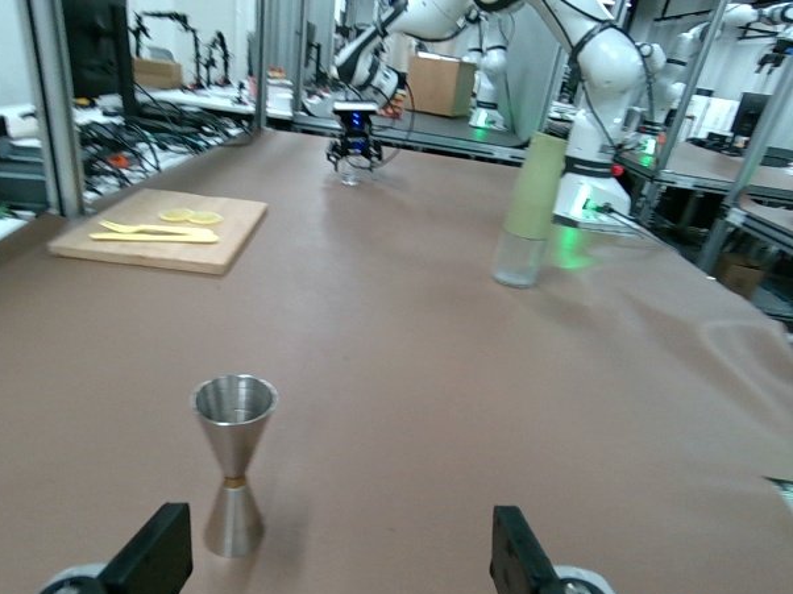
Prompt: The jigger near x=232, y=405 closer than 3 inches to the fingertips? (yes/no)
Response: no

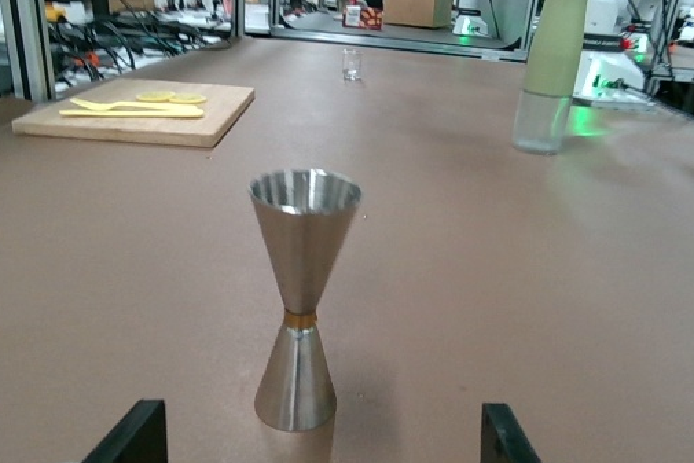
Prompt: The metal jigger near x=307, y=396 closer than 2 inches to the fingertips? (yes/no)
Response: no

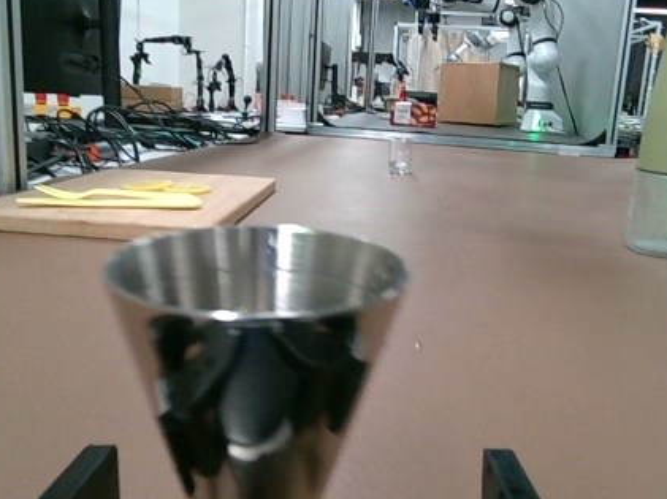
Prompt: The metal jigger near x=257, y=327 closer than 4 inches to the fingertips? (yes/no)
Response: yes

